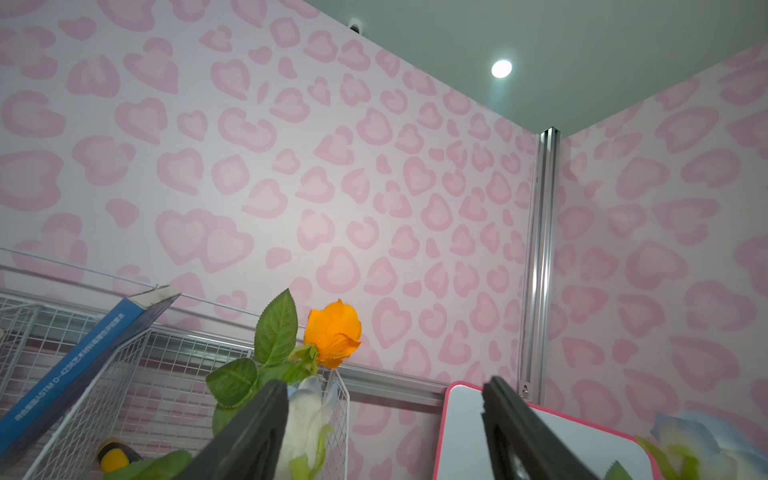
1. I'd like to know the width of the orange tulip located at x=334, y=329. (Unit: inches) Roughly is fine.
2
